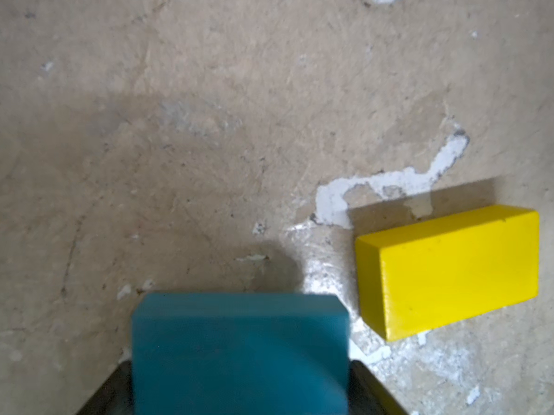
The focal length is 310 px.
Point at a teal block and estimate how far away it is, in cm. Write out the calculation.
Pixel: (234, 355)
Edge pixels: (132, 355), (347, 355)
Apparent size = 347 − 132 = 215 px
True size ≈ 5.9 cm
Depth = focal length × true size ÷ apparent size = 310 × 5.9 ÷ 215 = 8.5 cm
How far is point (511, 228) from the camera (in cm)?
10.3
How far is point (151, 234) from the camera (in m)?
0.096
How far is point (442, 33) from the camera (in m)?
0.106
